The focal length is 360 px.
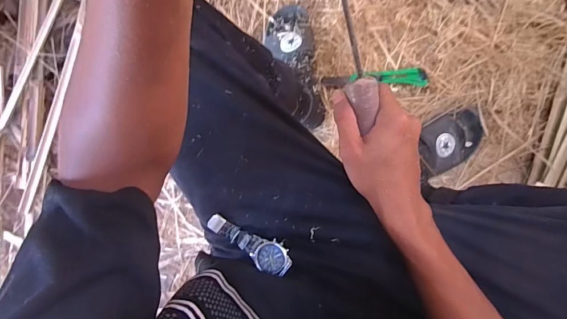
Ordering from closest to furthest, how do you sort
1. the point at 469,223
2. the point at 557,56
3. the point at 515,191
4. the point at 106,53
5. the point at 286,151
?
the point at 106,53 → the point at 286,151 → the point at 469,223 → the point at 515,191 → the point at 557,56

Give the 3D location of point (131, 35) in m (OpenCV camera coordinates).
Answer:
(-0.071, -0.058, 0.168)

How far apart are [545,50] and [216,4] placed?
649 mm

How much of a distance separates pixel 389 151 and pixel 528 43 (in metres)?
0.499

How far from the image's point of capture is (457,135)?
2.228 feet

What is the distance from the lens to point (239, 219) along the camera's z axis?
428 mm

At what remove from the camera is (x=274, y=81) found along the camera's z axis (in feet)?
1.796

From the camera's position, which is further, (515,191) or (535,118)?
(535,118)

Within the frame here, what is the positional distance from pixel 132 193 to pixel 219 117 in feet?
0.492

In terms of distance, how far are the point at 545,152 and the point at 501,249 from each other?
13.31 inches

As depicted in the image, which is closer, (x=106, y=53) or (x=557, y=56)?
(x=106, y=53)

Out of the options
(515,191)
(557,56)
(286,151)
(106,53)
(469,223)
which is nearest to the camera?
(106,53)

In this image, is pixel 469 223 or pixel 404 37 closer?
pixel 469 223

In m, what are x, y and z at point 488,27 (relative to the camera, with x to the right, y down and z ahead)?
(0.369, -0.239, 0.649)

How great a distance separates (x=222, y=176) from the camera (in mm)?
401

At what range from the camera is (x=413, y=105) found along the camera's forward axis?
709 millimetres

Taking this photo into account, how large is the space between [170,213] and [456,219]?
0.615 metres

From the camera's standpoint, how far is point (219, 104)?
1.216ft

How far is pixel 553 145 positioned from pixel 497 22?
240mm

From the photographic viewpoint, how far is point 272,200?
412mm

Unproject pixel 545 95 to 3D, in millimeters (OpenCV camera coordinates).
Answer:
(474, -116, 654)

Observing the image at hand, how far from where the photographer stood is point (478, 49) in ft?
2.148

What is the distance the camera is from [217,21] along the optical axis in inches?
15.81
